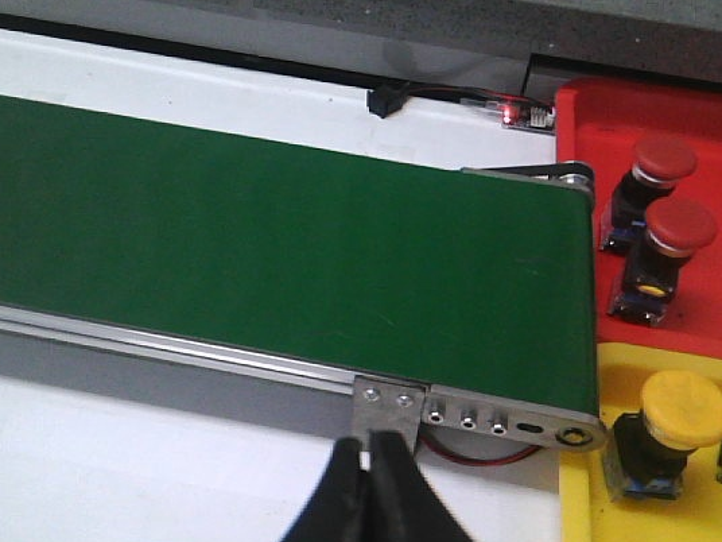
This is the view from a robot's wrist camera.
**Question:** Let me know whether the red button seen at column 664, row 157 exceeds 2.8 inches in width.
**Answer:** No.

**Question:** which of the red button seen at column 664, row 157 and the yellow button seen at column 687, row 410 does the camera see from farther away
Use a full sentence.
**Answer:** Between the red button seen at column 664, row 157 and the yellow button seen at column 687, row 410, the one lying at greater depth is the red button.

